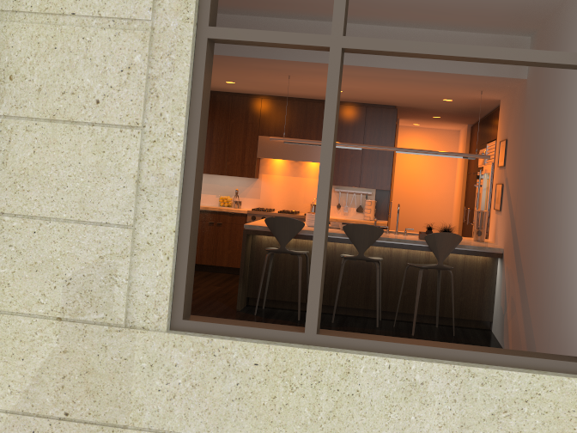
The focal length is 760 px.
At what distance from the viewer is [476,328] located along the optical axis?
8174 millimetres

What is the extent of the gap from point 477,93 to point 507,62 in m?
4.68

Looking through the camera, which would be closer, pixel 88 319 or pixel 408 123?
pixel 88 319

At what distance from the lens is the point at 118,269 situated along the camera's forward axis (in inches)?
165

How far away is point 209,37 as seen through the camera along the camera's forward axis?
13.6 ft

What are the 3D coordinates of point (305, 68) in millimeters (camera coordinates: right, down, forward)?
(173, -1537, 7841)

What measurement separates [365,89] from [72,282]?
5.72m

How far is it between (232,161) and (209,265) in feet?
5.02

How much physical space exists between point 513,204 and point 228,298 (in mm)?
3423

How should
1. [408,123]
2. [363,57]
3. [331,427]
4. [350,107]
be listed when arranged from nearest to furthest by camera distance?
[331,427]
[363,57]
[350,107]
[408,123]

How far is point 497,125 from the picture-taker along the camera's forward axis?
9288 mm

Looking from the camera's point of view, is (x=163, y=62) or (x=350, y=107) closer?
(x=163, y=62)

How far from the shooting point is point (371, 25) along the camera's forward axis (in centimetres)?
728

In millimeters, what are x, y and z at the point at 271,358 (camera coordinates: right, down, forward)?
(-85, 747, 4072)

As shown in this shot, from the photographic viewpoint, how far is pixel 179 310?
4.23m

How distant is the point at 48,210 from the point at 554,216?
343 cm

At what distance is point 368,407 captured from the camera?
4.00 meters

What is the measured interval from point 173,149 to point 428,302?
4.72 metres

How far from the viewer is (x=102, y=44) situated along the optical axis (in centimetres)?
417

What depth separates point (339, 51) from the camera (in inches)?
158

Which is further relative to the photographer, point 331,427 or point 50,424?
point 50,424

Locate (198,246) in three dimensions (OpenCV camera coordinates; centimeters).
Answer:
(-126, 42, 1089)

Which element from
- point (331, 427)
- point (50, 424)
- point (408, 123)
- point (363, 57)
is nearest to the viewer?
point (331, 427)
